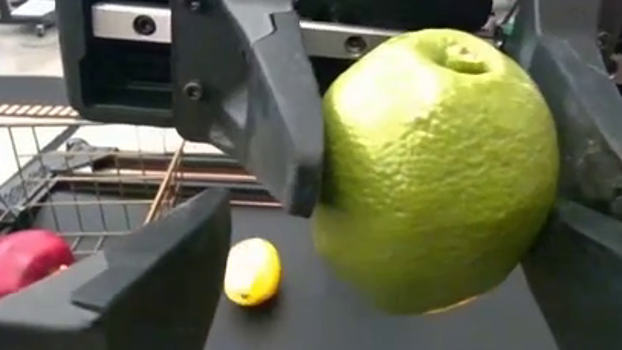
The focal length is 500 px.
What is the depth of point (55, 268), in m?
0.42
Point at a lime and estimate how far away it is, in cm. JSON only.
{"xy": [439, 176], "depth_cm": 7.9}
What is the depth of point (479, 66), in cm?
8.6
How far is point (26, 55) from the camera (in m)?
3.46
